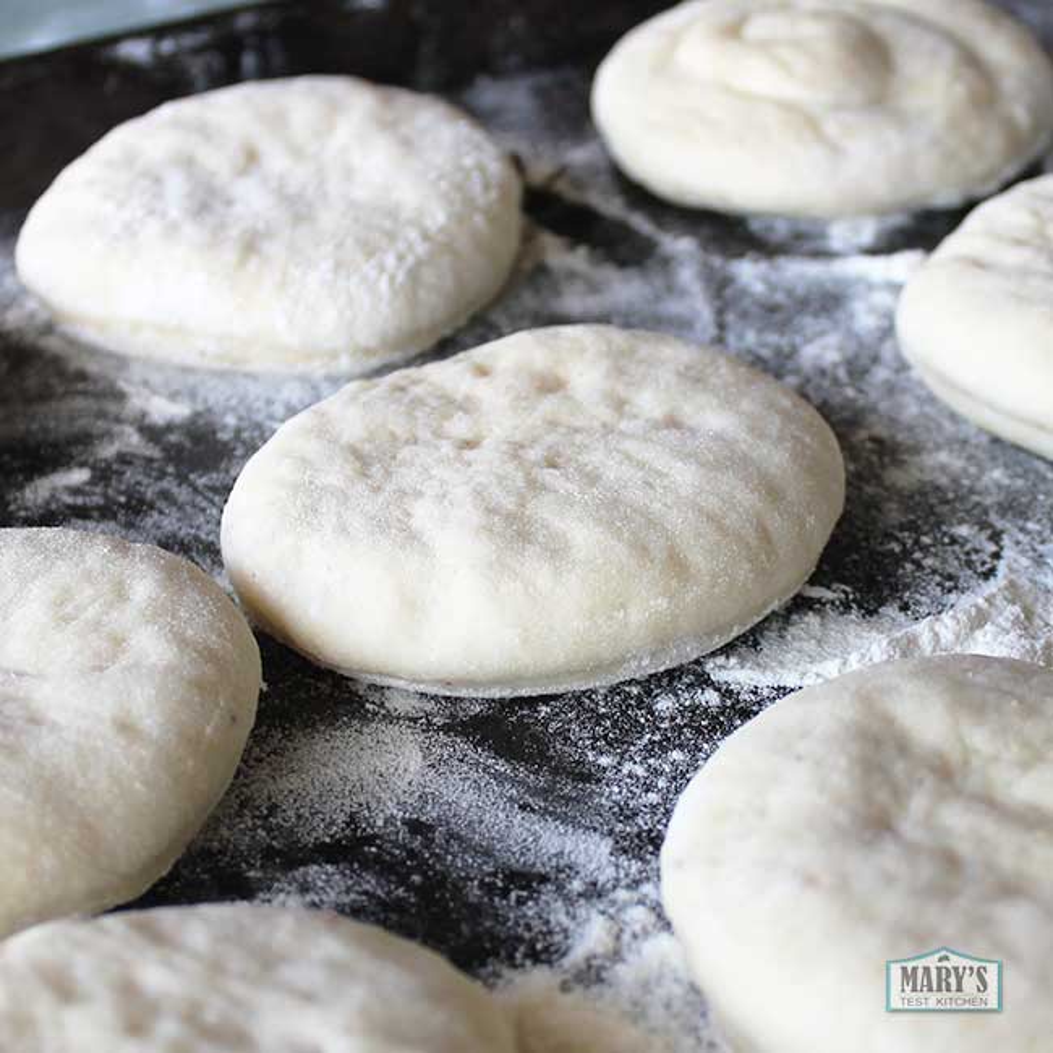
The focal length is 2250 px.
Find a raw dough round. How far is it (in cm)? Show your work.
Location: (533, 515)
Edge pixels: (227, 554), (839, 472)
Size in pixels = √((839 − 227)² + (554 − 472)²) = 617 px
True size ≈ 9.8 cm
Distance = focal length × true size / size in pixels = 2250 × 9.8 / 617 = 35.7 cm
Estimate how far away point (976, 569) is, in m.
0.38
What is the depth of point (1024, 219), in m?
0.42
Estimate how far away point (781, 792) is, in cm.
31.1
